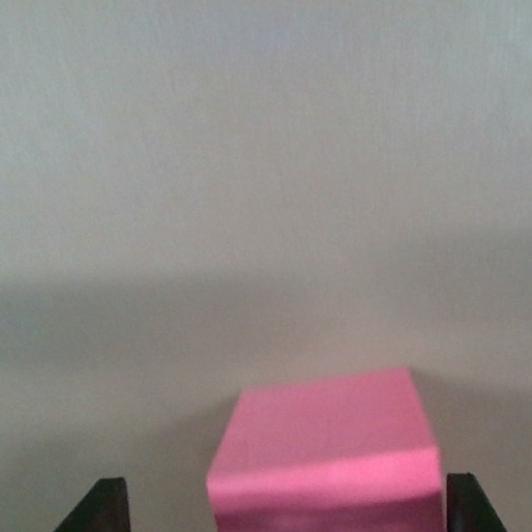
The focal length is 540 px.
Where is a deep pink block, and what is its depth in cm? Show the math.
Location: (327, 482)
Edges: (217, 519), (441, 489)
Size in the image = sqrt((441 - 217)^2 + (519 - 489)^2) = 226 px
Physical size ≈ 5.8 cm
Distance from the camera = focal length * physical size / size in the image = 540 * 5.8 / 226 = 13.9 cm
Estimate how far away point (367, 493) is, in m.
0.137
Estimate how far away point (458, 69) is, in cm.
17.3
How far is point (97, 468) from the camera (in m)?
0.200
